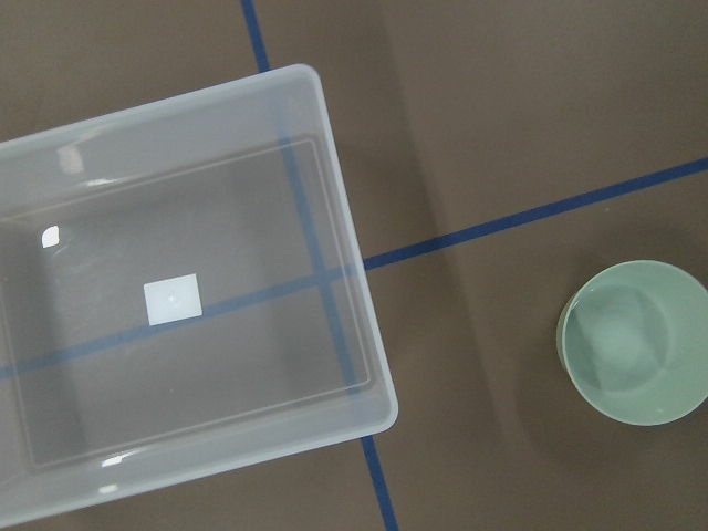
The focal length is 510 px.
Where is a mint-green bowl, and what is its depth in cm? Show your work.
Location: (633, 329)
Opposite edges: (632, 261), (632, 424)
Apparent size = 424 - 261 = 163 px
Actual size ~ 12.5 cm
Depth = focal length * actual size / apparent size = 510 * 12.5 / 163 = 39.1 cm
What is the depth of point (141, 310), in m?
0.432
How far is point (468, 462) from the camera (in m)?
0.416
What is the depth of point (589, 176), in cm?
42.9
